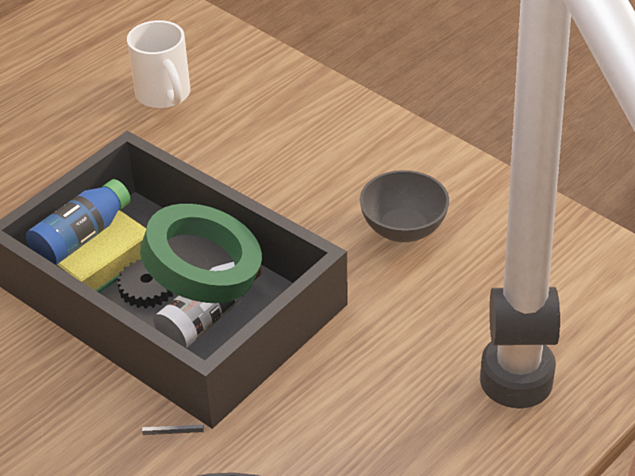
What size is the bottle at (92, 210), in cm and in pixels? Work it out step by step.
Physical size ≈ 11.2 cm
Opposite edges: (36, 252), (124, 188)
Size in the image = √((124 − 36)² + (252 − 188)²) = 109 px
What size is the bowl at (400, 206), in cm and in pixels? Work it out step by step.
Physical size ≈ 9.1 cm
Opposite edges: (360, 206), (448, 206)
Size in the image = 448 − 360 = 88 px
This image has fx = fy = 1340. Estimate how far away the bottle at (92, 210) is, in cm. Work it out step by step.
Distance from the camera = focal length × physical size ÷ size in the image = 1340 × 11.2 ÷ 109 = 137.7 cm
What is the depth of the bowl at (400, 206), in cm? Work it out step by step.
Distance from the camera = focal length × physical size ÷ size in the image = 1340 × 9.1 ÷ 88 = 138.6 cm
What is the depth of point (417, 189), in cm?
143.2
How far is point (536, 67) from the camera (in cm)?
105.3
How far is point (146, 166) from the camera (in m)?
1.422
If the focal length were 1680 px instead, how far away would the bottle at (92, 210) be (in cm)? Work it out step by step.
Distance from the camera = focal length × physical size ÷ size in the image = 1680 × 11.2 ÷ 109 = 172.6 cm
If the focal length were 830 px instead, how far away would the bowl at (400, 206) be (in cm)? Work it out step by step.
Distance from the camera = focal length × physical size ÷ size in the image = 830 × 9.1 ÷ 88 = 85.8 cm
